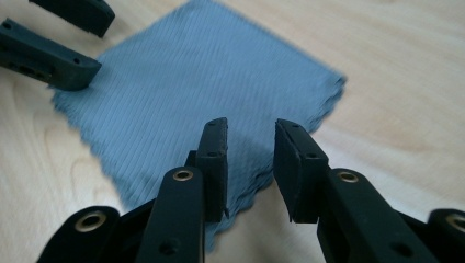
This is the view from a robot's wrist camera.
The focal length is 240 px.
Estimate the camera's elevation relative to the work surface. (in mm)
112 mm.
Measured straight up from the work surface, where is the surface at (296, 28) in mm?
0 mm.
